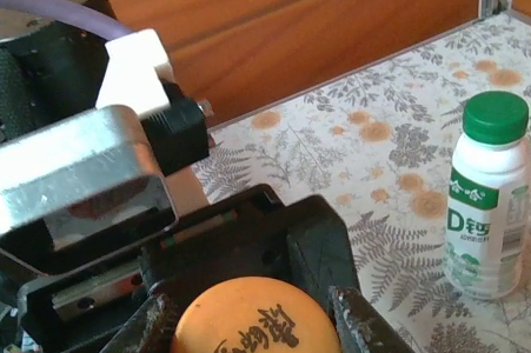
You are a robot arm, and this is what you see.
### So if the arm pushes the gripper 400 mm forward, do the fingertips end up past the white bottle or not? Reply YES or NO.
YES.

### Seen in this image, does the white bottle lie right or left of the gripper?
right

